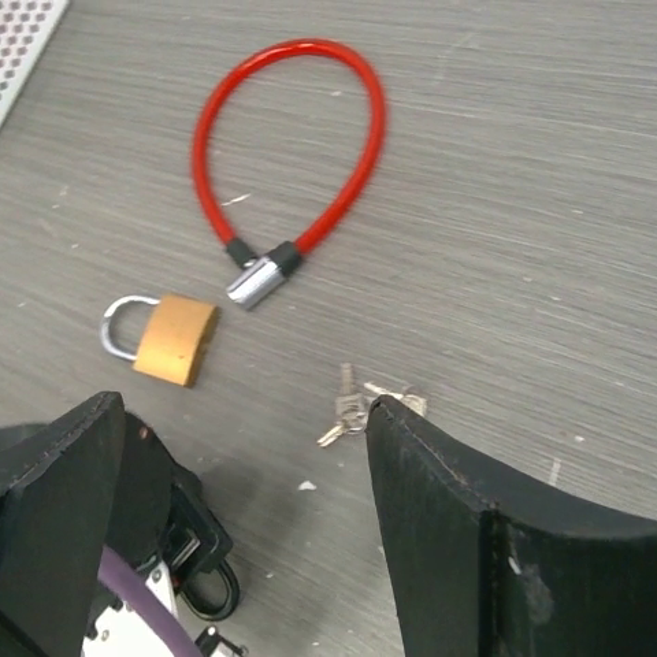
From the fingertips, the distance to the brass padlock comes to 31 centimeters.
